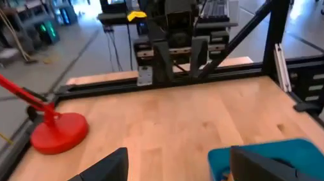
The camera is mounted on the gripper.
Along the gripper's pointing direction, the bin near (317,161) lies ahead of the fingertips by 19.7 cm.
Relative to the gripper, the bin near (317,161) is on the right.
